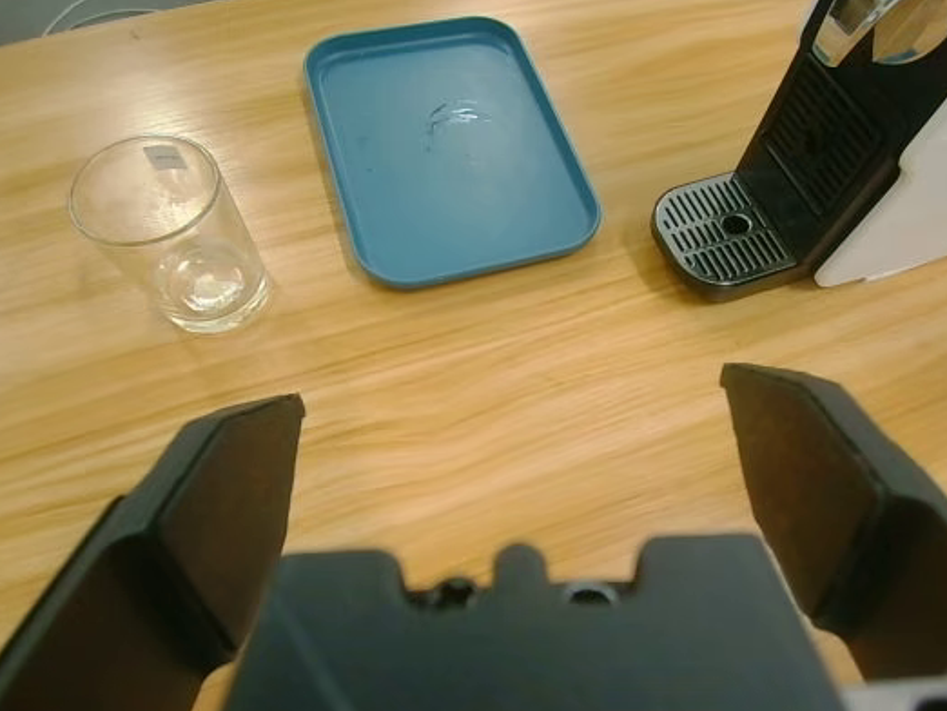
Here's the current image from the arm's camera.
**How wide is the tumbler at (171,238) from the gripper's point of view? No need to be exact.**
7 centimeters.

